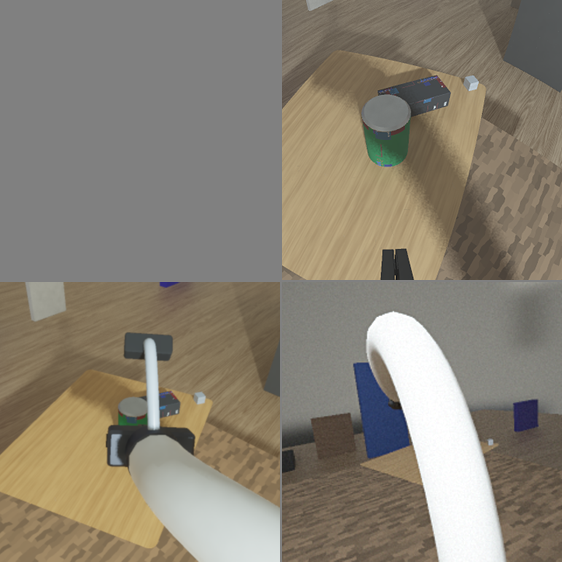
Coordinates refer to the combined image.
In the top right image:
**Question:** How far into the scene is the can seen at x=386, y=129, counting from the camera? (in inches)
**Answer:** 13.4 in

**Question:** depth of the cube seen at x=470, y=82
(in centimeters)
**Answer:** 54.3 cm

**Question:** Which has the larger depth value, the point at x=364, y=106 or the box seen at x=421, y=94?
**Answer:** the box seen at x=421, y=94

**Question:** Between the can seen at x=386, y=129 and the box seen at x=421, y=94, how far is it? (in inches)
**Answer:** 6.6 in

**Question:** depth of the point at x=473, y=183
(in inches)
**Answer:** 16.8 in

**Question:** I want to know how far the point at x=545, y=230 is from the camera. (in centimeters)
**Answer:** 38.2 cm

